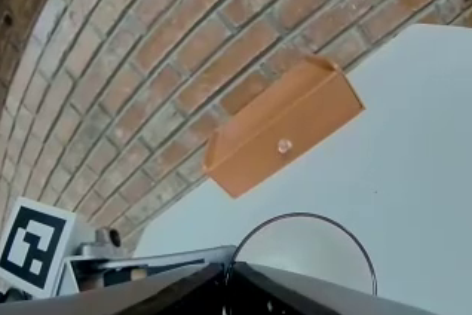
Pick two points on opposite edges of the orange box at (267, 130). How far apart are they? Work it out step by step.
Actual size ≈ 23.6 cm
Endpoints: (207, 174), (345, 76)
Apparent size = √((345 − 207)² + (174 − 76)²) = 169 px
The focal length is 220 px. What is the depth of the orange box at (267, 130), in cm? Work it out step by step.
Distance from the camera = focal length × actual size ÷ apparent size = 220 × 23.6 ÷ 169 = 30.7 cm
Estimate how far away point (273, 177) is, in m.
0.327
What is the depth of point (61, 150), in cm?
52.1
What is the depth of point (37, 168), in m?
0.562
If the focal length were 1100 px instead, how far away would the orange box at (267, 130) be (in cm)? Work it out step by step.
Distance from the camera = focal length × actual size ÷ apparent size = 1100 × 23.6 ÷ 169 = 153.6 cm
